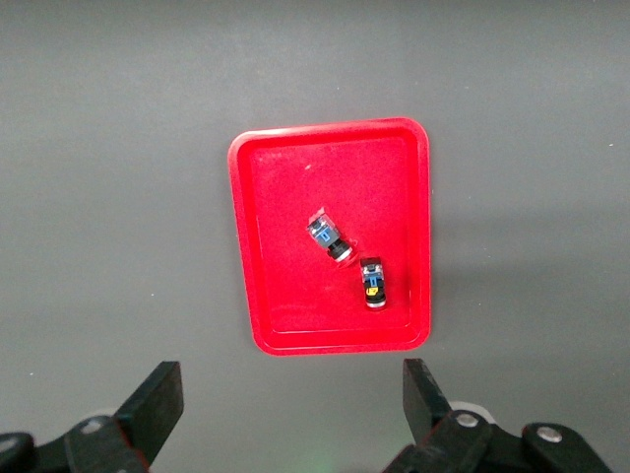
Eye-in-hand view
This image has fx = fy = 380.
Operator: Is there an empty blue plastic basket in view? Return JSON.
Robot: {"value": false}
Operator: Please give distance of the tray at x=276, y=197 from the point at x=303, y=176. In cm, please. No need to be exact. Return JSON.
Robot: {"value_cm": 5}
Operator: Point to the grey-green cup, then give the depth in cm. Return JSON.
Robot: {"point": null, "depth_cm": null}
